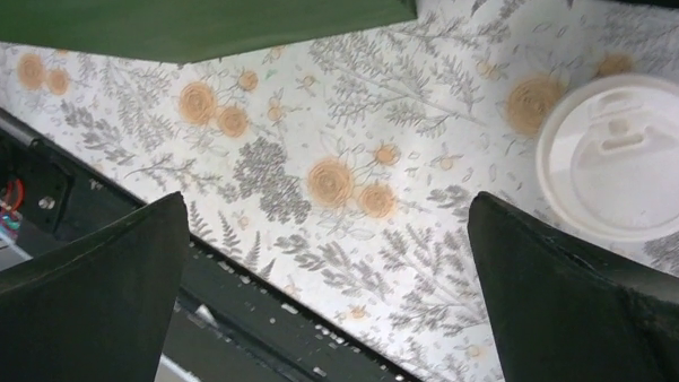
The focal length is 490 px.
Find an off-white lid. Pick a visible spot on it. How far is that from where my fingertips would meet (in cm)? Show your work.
Where the fingertips would meet: at (327, 201), depth ≈ 14.9 cm
Off-white lid: at (629, 138), depth ≈ 24.8 cm
Ahead = object depth - fingertip depth = 24.8 - 14.9 = 9.9 cm
Right of the fingertips ≈ 15.4 cm
Down from the fingertips ≈ -2.0 cm
Distance = √(ahead² + right² + down²) = √(9.9² + 15.4² + (-2.0)²) = 18.4 cm
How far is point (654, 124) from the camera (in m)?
0.244
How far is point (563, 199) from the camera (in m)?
0.261
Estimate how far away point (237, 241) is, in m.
0.447
